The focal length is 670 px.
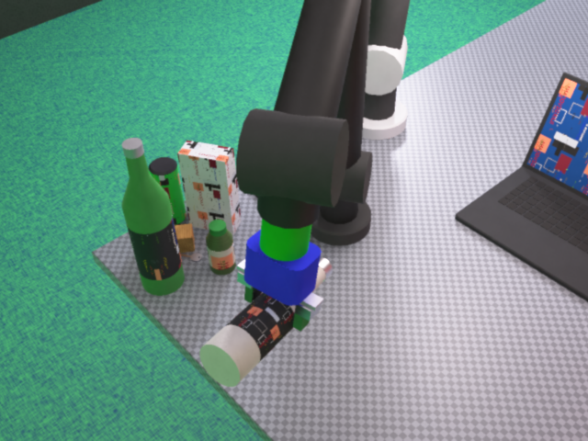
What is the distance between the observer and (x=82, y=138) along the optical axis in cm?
263.0

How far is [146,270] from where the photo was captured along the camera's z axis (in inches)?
44.77

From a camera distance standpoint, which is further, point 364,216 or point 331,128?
point 364,216

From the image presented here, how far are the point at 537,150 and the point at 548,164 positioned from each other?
37 mm

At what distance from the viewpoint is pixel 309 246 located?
80.6cm

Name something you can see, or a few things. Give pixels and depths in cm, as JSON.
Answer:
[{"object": "box", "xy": [209, 185], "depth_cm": 121.4}, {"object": "cube", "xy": [185, 238], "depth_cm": 122.9}, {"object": "bottle", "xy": [151, 225], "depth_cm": 106.5}]

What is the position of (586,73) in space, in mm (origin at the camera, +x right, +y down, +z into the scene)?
(722, -364, 1679)

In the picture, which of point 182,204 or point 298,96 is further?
point 182,204

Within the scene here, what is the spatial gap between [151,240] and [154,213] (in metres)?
0.054

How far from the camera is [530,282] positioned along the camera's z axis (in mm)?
1181

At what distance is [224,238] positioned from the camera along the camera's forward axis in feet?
3.811

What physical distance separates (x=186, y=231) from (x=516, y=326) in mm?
597

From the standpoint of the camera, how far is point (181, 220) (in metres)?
1.305

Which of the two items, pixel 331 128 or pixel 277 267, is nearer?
pixel 331 128

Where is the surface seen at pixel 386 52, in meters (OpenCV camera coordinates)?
(0.185, -0.337, 1.358)

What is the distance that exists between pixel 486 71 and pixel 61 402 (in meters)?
1.387

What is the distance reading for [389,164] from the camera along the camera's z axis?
1431 mm

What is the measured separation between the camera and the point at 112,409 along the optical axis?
1.740m
